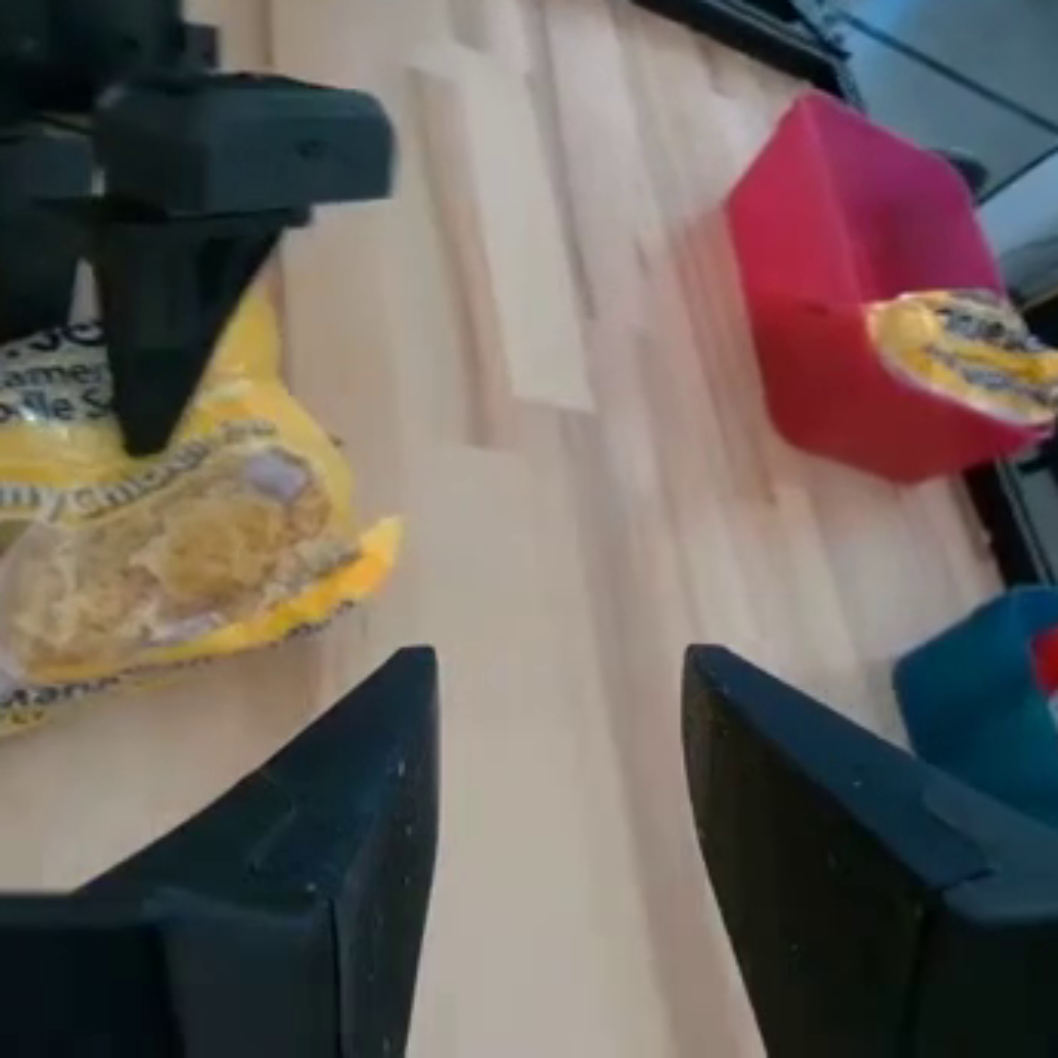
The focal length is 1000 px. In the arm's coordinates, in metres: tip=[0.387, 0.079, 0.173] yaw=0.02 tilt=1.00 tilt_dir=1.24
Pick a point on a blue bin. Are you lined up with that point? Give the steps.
Blue bin: at (985, 734)
Going straight down, the gripper lands at: (171, 924)
Error right in the image ~ 0.301 m
Error up in the image ~ 0.089 m
Image right, in the arm's axes = (cos(yaw), sin(yaw)) = (cos(0.02), sin(0.02)) = (1.000, 0.020)
Image up, in the arm's axes = (-sin(yaw), cos(yaw)) = (-0.020, 1.000)
Move = error right * image right + error up * image up = 0.301 * (1.000, 0.020) + 0.089 * (-0.020, 1.000) = (0.299, 0.095) m
New position = tip + move = (0.387, 0.079) + (0.299, 0.095) = (0.686, 0.174) m
Distance to move = sqrt(0.299**2 + 0.095**2) = 0.314 m
Lined up (within 0.02 m)? 0.314 >= 0.02, so no
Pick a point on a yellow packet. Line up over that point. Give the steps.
Yellow packet: at (958, 348)
Going straight down, the gripper lands at: (171, 924)
Error right in the image ~ 0.286 m
Error up in the image ~ 0.248 m
Image right, in the arm's axes = (cos(yaw), sin(yaw)) = (cos(0.02), sin(0.02)) = (1.000, 0.020)
Image up, in the arm's axes = (-sin(yaw), cos(yaw)) = (-0.020, 1.000)
Move = error right * image right + error up * image up = 0.286 * (1.000, 0.020) + 0.248 * (-0.020, 1.000) = (0.281, 0.254) m
New position = tip + move = (0.387, 0.079) + (0.281, 0.254) = (0.668, 0.333) m
Distance to move = sqrt(0.281**2 + 0.254**2) = 0.379 m
Lined up before the move (within 0.02 m)? 0.379 >= 0.02, so no
